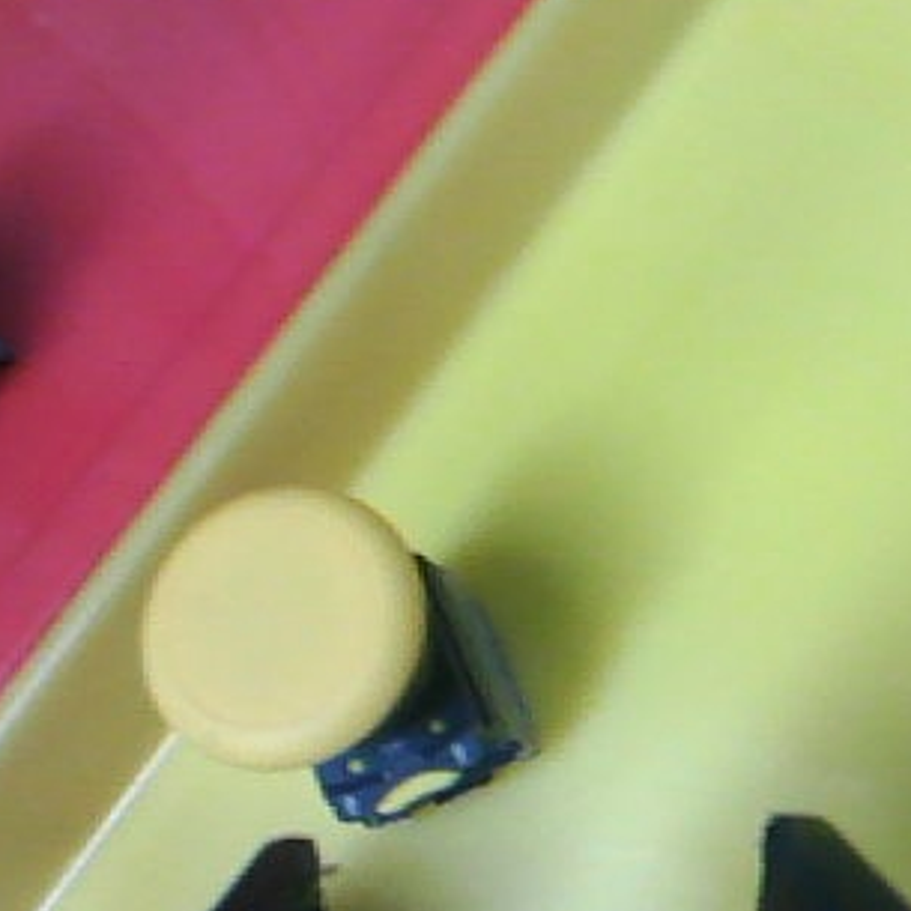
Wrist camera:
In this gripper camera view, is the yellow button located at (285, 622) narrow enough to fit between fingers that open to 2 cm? no
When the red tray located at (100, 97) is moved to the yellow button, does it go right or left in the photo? right
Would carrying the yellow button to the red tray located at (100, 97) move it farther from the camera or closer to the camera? farther
